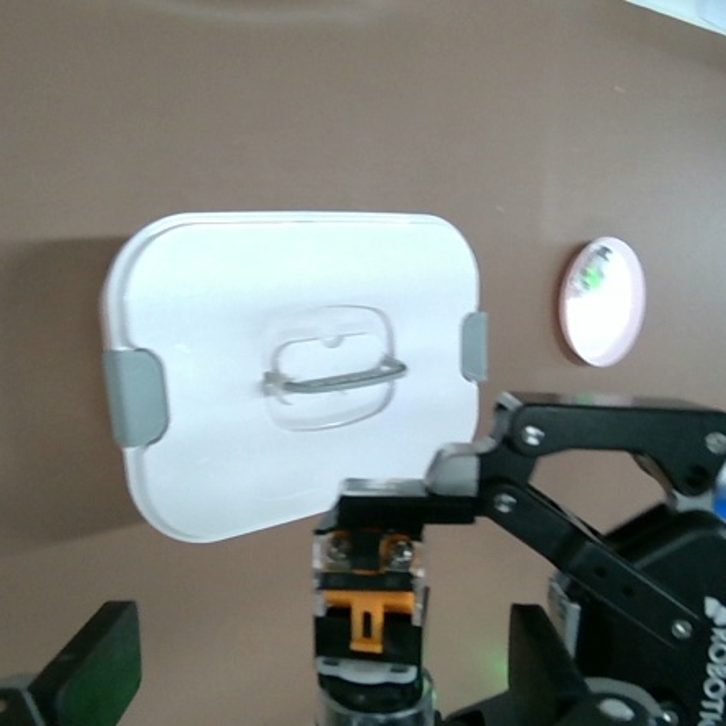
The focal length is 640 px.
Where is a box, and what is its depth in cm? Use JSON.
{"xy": [211, 327], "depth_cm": 44.6}
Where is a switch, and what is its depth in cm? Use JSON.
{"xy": [367, 623], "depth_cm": 15.8}
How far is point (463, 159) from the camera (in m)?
0.749
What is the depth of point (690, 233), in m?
1.054
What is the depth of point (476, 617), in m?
0.884
